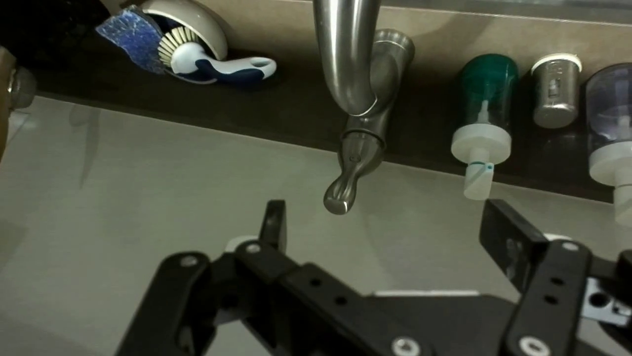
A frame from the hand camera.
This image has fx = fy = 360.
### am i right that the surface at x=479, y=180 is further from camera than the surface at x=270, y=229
yes

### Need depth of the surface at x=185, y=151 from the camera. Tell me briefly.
Roughly 21.7 inches from the viewpoint.

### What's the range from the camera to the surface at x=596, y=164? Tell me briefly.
Depth: 13.9 inches.

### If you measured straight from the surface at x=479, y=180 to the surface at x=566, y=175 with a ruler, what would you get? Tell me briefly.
Straight line: 6.4 inches.

